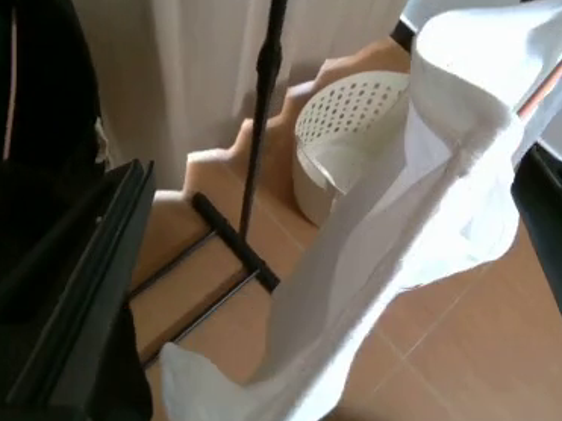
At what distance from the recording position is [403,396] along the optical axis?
129.8 cm

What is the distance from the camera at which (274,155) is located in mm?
1542

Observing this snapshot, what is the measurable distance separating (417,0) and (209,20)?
1025 millimetres

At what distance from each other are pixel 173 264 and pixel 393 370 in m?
0.66

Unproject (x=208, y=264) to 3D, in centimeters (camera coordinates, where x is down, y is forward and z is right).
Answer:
(14.8, 138.1, -20.1)

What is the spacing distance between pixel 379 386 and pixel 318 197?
52.9 cm

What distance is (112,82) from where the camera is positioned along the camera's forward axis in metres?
0.89

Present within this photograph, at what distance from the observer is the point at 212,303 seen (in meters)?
1.33

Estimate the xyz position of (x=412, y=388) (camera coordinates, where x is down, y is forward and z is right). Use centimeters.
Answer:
(47.4, 130.7, 35.2)

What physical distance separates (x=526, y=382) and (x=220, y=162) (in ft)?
3.49

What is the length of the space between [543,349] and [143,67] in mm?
1288

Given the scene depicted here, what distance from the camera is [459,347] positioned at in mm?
1364

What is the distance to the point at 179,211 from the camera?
1.43 meters

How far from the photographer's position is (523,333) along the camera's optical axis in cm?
139.2

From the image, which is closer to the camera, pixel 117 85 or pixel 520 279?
pixel 117 85

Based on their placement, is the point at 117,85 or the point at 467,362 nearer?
the point at 117,85

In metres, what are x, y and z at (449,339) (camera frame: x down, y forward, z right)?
(0.363, 1.371, 0.473)

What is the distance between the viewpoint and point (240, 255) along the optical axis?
138.7 cm

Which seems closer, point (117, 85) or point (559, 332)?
point (117, 85)

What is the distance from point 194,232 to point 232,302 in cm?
22.7

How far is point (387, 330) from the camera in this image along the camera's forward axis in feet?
4.49
